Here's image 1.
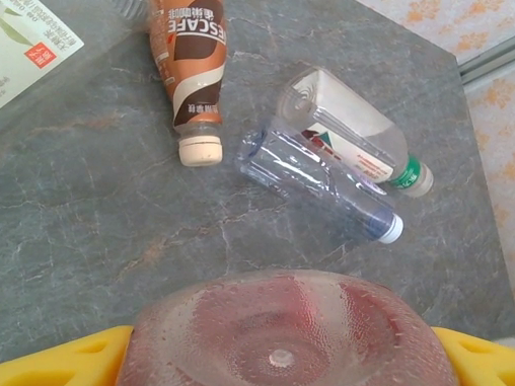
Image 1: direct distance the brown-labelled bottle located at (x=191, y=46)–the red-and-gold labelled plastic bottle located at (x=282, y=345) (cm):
26
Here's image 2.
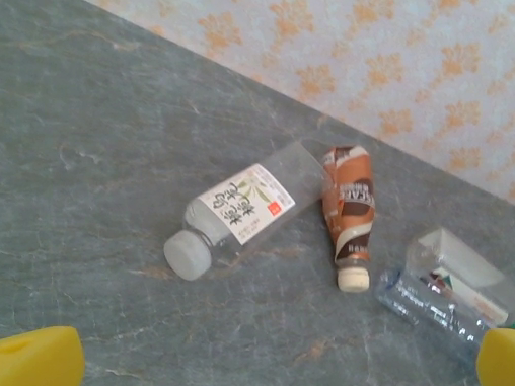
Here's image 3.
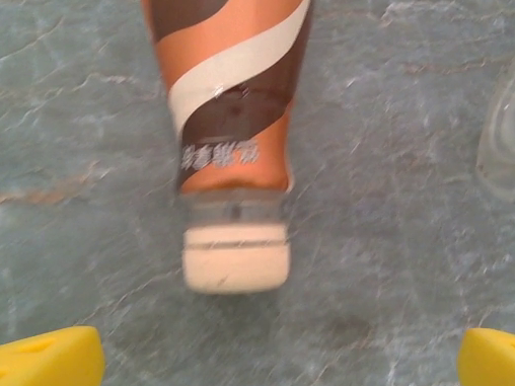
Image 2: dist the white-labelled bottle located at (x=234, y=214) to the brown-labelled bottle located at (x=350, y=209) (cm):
14
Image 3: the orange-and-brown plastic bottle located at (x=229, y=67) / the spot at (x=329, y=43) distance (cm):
7
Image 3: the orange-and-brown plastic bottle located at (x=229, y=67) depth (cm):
11
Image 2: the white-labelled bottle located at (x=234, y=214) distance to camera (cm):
35
